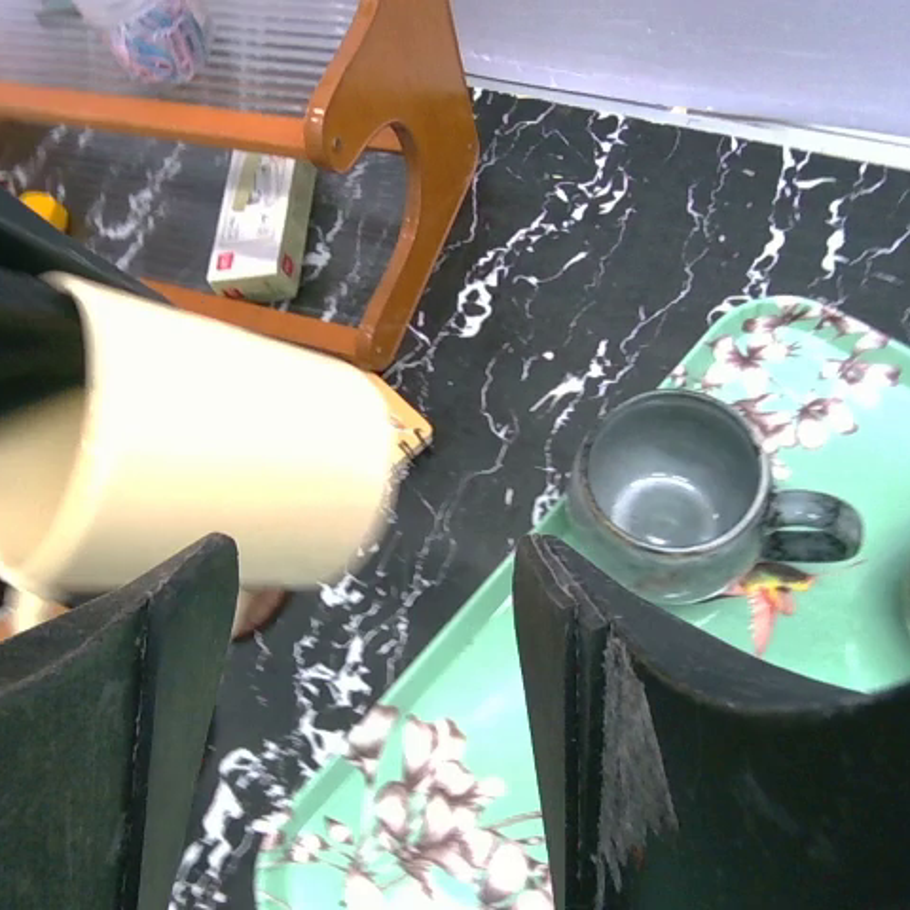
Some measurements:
(1) If the image were flipped only top to bottom, which side of the tan mug located at (205,425) would the grey mug located at (675,507) be on, left or right?
Solution: Right
(2) Suppose someone stood far beyond both objects, looking straight back toward the camera. Which would be farther from them, the tan mug located at (205,425) or the grey mug located at (675,507)?
Solution: The tan mug
(3) If a portrait-mode effect kept the foreground crisp and blurred the background, which of the tan mug located at (205,425) or the grey mug located at (675,507) would end up sharper?
Solution: The tan mug
(4) To blur out the tan mug located at (205,425) for privacy, which half of the image should I blur, left or right?
Solution: Left
